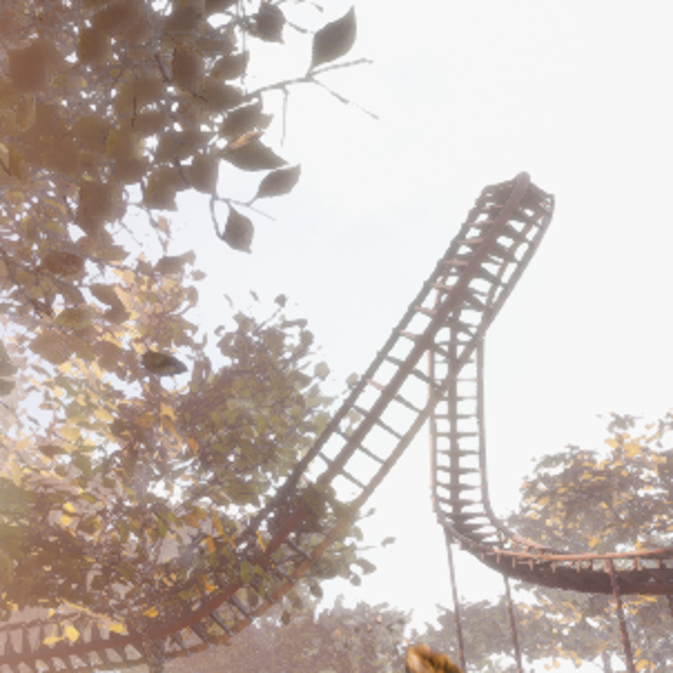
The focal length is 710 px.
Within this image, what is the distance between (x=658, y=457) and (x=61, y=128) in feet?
164

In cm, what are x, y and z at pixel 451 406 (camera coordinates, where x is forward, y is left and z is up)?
(3406, -502, -355)

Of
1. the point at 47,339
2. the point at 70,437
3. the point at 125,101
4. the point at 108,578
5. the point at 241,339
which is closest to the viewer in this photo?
the point at 125,101

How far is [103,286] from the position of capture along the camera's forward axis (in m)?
9.88

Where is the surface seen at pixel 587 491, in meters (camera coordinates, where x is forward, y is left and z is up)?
(52.92, -17.35, -11.53)

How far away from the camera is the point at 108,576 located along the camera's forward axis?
60.2ft

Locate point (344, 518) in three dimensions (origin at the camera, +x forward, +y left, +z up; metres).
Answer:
(21.27, -0.16, -5.61)

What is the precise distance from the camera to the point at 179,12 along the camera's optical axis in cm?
589

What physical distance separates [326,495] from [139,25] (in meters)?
15.0

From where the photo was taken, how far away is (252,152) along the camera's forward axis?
6281 millimetres

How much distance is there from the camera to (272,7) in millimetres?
6486

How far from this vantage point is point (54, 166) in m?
6.09

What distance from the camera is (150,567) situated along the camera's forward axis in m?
23.7

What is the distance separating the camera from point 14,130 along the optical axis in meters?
6.05

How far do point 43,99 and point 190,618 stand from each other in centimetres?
1866

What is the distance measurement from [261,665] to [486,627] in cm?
2612

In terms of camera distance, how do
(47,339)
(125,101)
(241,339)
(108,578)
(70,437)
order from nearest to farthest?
1. (125,101)
2. (108,578)
3. (47,339)
4. (70,437)
5. (241,339)

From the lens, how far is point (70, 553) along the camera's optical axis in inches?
710

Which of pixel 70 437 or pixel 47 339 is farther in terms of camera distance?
pixel 70 437

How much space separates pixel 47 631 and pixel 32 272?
58.9 meters

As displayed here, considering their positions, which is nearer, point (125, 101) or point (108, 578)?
point (125, 101)

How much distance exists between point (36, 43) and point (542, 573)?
21.8 m
